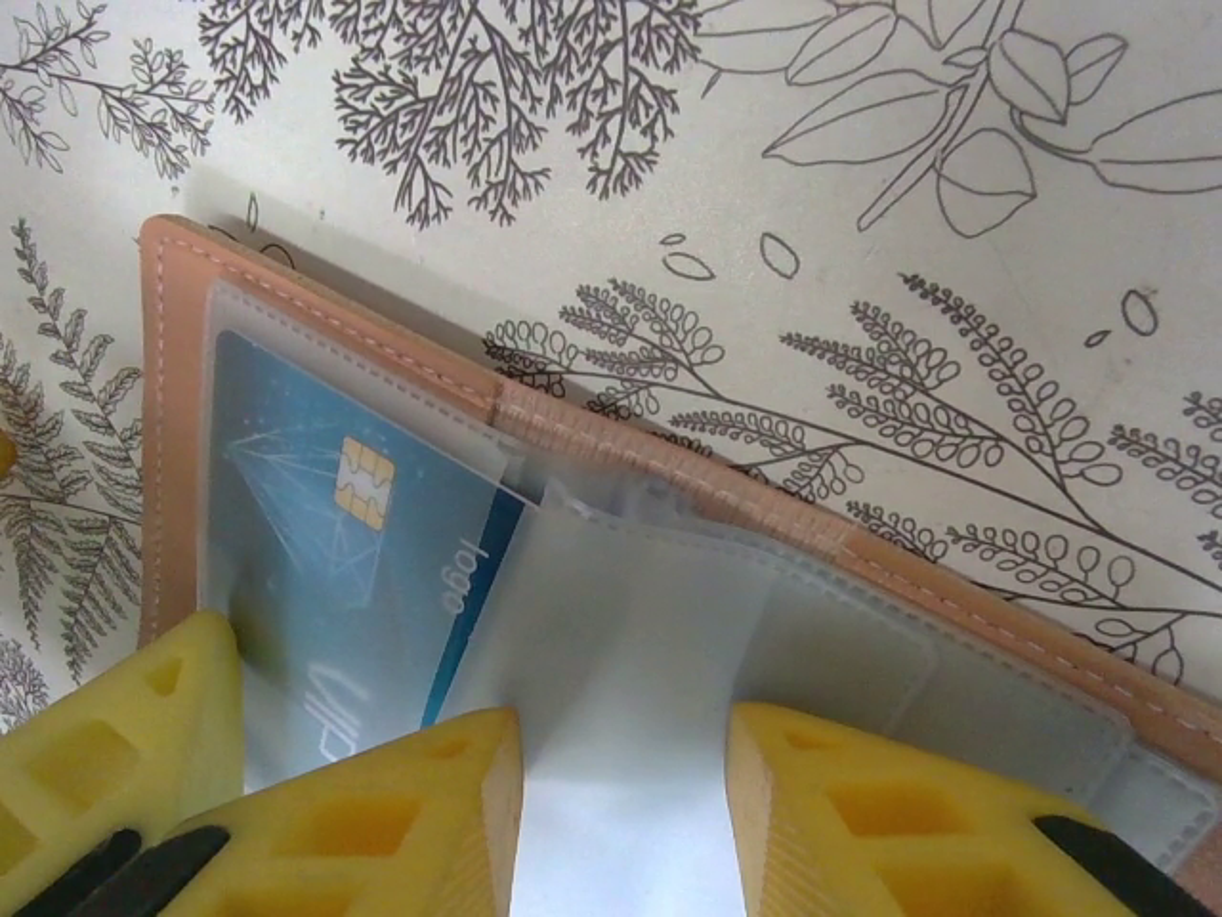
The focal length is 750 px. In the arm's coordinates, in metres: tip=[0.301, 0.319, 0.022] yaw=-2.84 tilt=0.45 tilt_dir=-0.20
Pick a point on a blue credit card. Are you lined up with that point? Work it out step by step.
Blue credit card: pixel (358, 545)
Going straight down, the gripper lands at: (635, 727)
Gap right in the picture ≈ -0.038 m
Gap up in the picture ≈ 0.021 m
Picture right, in the arm's axes = (cos(yaw), sin(yaw)) = (cos(-2.84), sin(-2.84)) = (-0.955, -0.297)
Picture up, in the arm's axes = (-sin(yaw), cos(yaw)) = (0.297, -0.955)
Move = gap right × picture right + gap up × picture up = -0.038 × (-0.955, -0.297) + 0.021 × (0.297, -0.955) = (0.043, -0.009) m
Goal = tip + move = (0.301, 0.319) + (0.043, -0.009) = (0.344, 0.310) m
Length of the move = √(0.043² + (-0.009)²) = 0.044 m
Lined up (within 0.02 m)? 0.044 ≥ 0.02, so no
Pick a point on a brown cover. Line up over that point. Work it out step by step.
Brown cover: pixel (184, 256)
Going straight down, the gripper lands at: (635, 727)
Gap right in the picture ≈ -0.064 m
Gap up in the picture ≈ 0.061 m
Picture right, in the arm's axes = (cos(yaw), sin(yaw)) = (cos(-2.84), sin(-2.84)) = (-0.955, -0.297)
Picture up, in the arm's axes = (-sin(yaw), cos(yaw)) = (0.297, -0.955)
Move = gap right × picture right + gap up × picture up = -0.064 × (-0.955, -0.297) + 0.061 × (0.297, -0.955) = (0.079, -0.039) m
Goal = tip + move = (0.301, 0.319) + (0.079, -0.039) = (0.380, 0.280) m
Length of the move = √(0.079² + (-0.039)²) = 0.088 m
Lined up before moving (within 0.02 m)? 0.088 ≥ 0.02, so no
